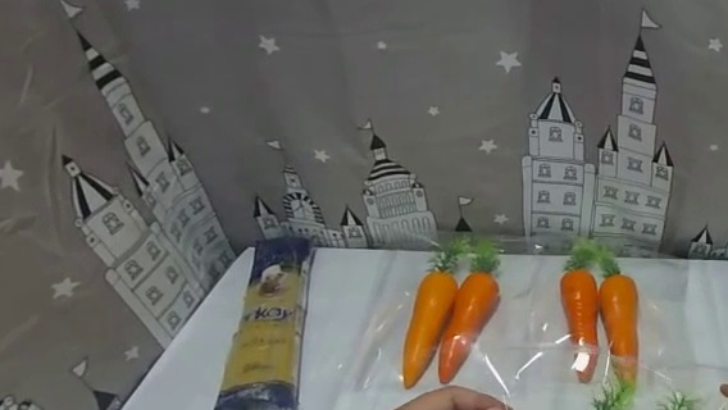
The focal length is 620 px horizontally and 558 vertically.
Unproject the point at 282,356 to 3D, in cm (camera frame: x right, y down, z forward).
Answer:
(-7.8, 16.8, 66.6)

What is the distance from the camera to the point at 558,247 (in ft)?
2.667

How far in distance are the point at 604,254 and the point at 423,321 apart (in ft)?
0.767

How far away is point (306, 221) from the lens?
0.850 m

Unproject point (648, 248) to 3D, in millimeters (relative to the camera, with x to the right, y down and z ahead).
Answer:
(360, 62, 746)

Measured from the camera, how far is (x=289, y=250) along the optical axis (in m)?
0.811

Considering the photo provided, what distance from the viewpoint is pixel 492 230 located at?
0.810 metres

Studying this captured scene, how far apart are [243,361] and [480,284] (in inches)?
9.89

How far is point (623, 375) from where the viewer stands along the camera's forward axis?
1.892ft

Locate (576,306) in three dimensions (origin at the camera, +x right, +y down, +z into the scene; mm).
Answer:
(222, 123, 640)

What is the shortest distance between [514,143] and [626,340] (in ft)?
0.955

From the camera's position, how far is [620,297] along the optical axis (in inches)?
25.02

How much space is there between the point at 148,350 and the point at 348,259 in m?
0.233

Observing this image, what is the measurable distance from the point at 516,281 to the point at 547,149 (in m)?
0.183

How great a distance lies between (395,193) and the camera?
31.19 inches

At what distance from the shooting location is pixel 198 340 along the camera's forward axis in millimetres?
749

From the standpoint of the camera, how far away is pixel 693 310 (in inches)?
24.67
